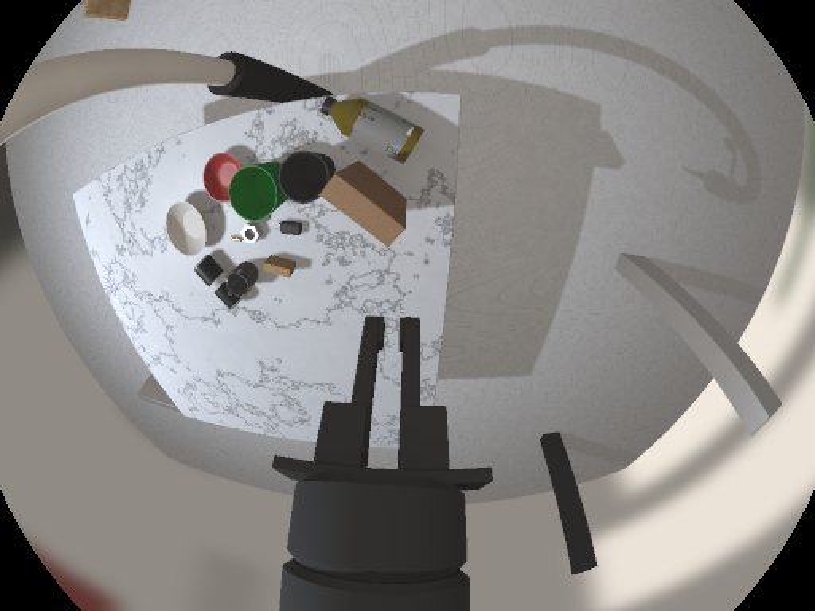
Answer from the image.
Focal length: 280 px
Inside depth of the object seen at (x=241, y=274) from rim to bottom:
52 millimetres
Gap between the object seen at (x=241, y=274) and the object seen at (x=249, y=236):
55 millimetres
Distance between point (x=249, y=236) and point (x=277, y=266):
95 millimetres
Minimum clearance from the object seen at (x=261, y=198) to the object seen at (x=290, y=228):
32 millimetres
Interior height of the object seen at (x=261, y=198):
79 millimetres
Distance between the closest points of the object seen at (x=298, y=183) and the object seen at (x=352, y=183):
10 millimetres
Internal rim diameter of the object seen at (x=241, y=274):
54 millimetres
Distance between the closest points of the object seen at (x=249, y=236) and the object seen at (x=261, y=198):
47 millimetres
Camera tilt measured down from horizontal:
55°
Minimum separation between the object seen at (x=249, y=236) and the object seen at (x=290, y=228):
32 millimetres
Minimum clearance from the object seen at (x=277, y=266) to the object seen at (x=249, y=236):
41 millimetres
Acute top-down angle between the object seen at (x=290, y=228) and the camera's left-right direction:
10°
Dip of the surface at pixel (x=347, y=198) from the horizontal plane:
1°
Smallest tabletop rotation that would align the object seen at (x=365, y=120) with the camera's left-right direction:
30°
